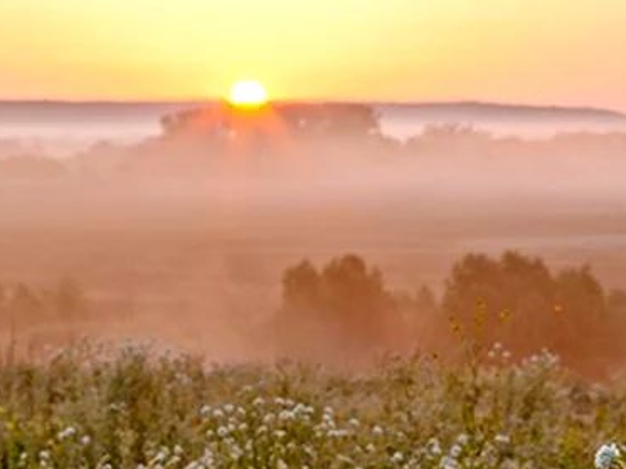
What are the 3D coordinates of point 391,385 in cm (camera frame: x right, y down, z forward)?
(65, 125, 1068)

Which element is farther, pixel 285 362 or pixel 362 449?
pixel 285 362

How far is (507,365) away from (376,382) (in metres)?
1.52

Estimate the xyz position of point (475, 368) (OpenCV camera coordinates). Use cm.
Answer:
(135, 113, 1069)

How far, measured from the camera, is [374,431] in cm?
964

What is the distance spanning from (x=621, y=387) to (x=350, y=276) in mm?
11145

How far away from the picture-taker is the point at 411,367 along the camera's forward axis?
9.94m

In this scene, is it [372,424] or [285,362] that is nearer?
[372,424]

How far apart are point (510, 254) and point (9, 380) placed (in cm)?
1034

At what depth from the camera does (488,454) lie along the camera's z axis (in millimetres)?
8982

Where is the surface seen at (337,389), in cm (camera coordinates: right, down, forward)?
(27, 168, 1405)

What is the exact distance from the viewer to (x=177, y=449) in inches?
342

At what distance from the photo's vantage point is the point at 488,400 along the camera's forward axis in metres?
11.7

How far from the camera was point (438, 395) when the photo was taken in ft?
33.2

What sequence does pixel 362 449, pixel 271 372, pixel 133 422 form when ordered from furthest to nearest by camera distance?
pixel 271 372, pixel 133 422, pixel 362 449

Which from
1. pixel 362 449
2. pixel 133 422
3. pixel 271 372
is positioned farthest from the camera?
pixel 271 372

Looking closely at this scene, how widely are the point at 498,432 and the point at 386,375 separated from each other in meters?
1.29

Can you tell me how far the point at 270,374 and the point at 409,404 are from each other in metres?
5.88

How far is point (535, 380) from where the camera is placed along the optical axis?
41.5 feet

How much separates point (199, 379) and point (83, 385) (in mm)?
1323

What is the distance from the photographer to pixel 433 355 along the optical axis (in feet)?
35.5

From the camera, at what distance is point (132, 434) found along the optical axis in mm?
9092

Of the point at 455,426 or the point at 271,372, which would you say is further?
the point at 271,372
